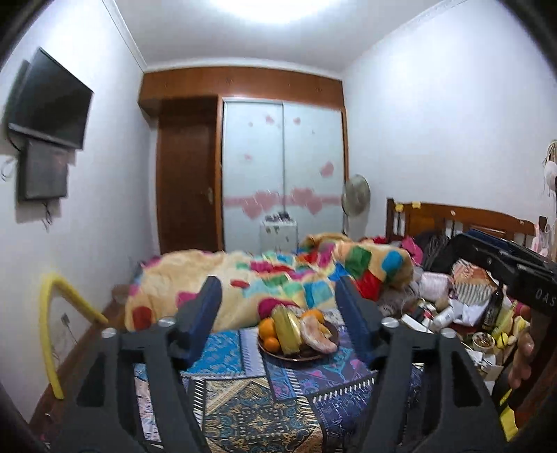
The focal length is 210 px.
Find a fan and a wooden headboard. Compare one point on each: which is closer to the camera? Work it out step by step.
Fan: at (355, 195), depth ≈ 201.2 cm
Wooden headboard: at (463, 218), depth ≈ 103.5 cm
Depths: 103.5 < 201.2
Closer to the camera: wooden headboard
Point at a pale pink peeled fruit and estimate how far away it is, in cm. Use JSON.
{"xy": [315, 335], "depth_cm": 40.9}
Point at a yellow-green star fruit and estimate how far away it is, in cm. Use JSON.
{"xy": [286, 329], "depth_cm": 41.7}
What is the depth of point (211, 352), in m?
0.422
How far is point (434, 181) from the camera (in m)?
1.278
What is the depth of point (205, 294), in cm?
9.6
